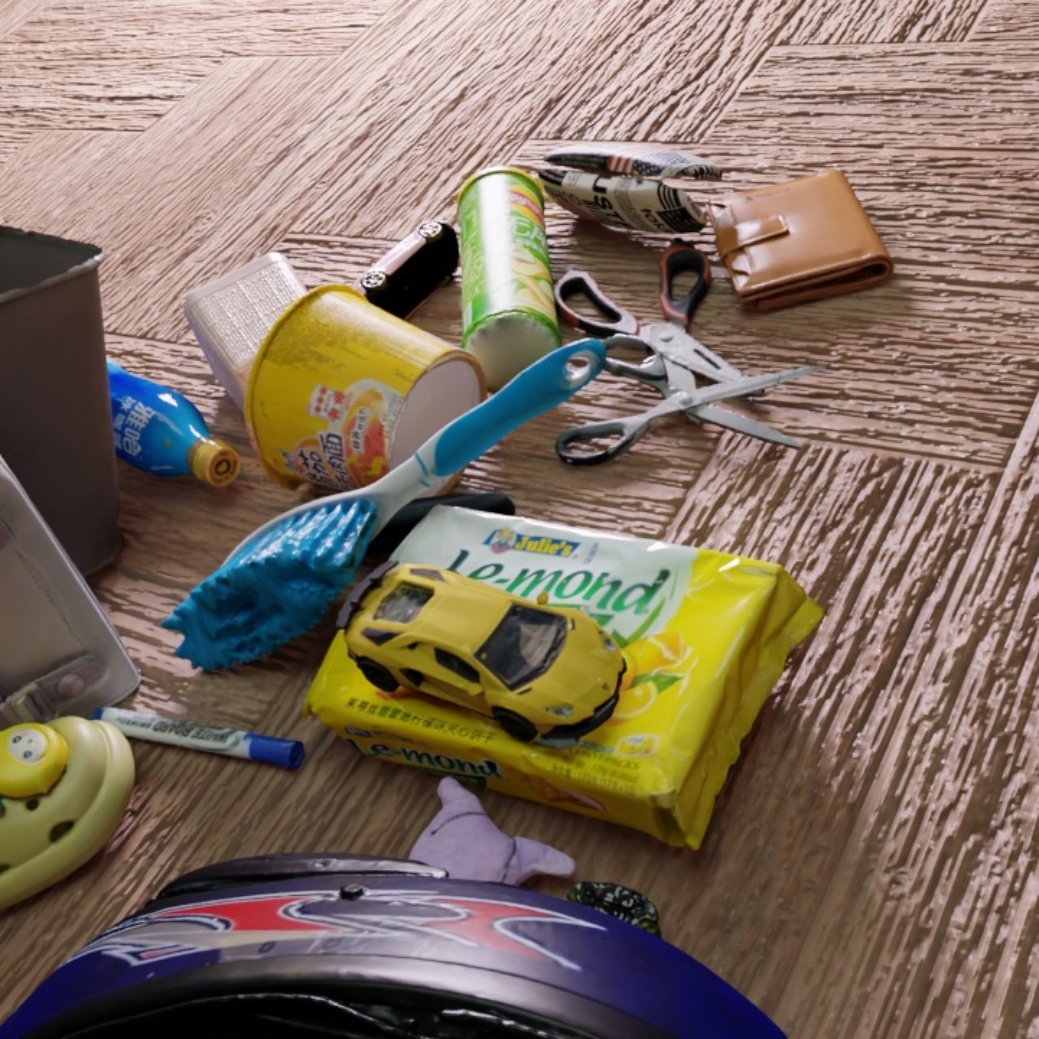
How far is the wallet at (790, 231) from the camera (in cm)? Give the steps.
Edges: (721, 261), (871, 223)
Actual size across the line of sight: about 11.1 cm
Apparent size = sqrt((871 - 721)^2 + (261 - 223)^2) = 155 px
Focal length: about 1320 px
Depth = focal length * actual size / apparent size = 1320 * 11.1 / 155 = 94.5 cm
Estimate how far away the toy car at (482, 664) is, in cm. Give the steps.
Edges: (339, 611), (618, 701)
Actual size across the line of sight: about 14.5 cm
Apparent size = sqrt((618 - 339)^2 + (701 - 611)^2) = 293 px
Depth = focal length * actual size / apparent size = 1320 * 14.5 / 293 = 65.3 cm
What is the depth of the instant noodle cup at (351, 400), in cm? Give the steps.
Edges: (269, 477), (446, 342)
Actual size across the line of sight: about 14.6 cm
Apparent size = sqrt((446 - 269)^2 + (477 - 342)^2) = 223 px
Depth = focal length * actual size / apparent size = 1320 * 14.6 / 223 = 86.4 cm
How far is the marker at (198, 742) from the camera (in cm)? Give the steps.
Edges: (95, 717), (304, 756)
Actual size across the line of sight: about 12.4 cm
Apparent size = sqrt((304 - 95)^2 + (756 - 717)^2) = 213 px
Depth = focal length * actual size / apparent size = 1320 * 12.4 / 213 = 76.8 cm
